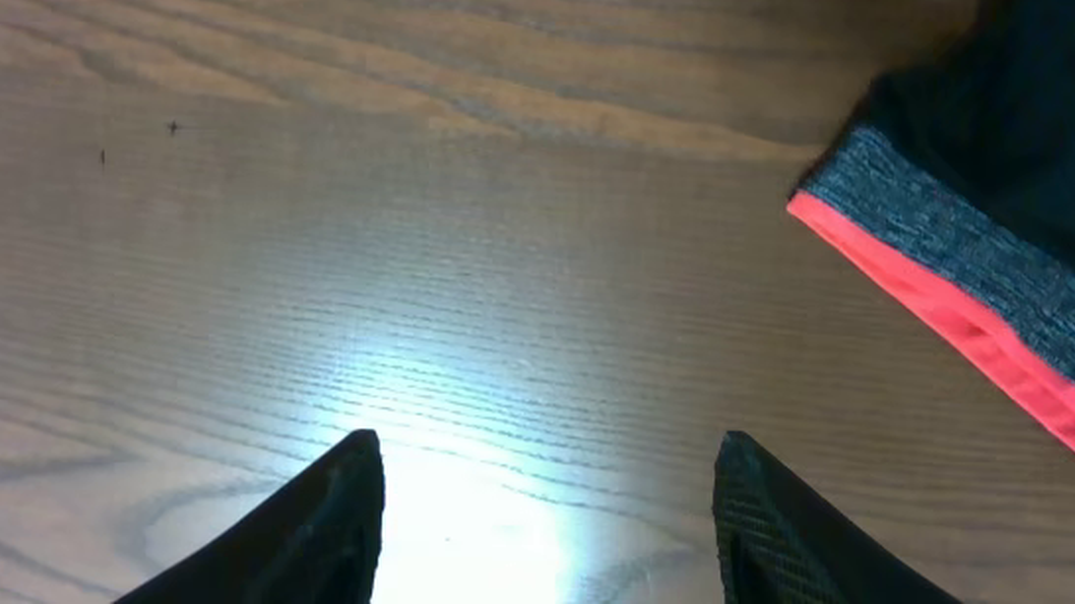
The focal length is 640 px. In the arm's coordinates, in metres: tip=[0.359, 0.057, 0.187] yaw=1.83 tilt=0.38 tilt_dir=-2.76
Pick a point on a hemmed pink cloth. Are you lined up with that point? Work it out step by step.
Hemmed pink cloth: at (969, 325)
Spot straight below the gripper: (572, 300)
Gap right in the picture ≈ 0.172 m
Gap up in the picture ≈ -0.007 m
Picture right, in the arm's axes = (cos(yaw), sin(yaw)) = (cos(1.83), sin(1.83)) = (-0.256, 0.967)
Picture up, in the arm's axes = (-sin(yaw), cos(yaw)) = (-0.967, -0.256)
Move = gap right × picture right + gap up × picture up = 0.172 × (-0.256, 0.967) + (-0.007) × (-0.967, -0.256) = (-0.037, 0.168) m
Target = tip + move = (0.359, 0.057) + (-0.037, 0.168) = (0.322, 0.225) m
Distance to move = √((-0.037)² + 0.168²) = 0.172 m
Lined up (within 0.02 m)? 0.172 ≥ 0.02, so no
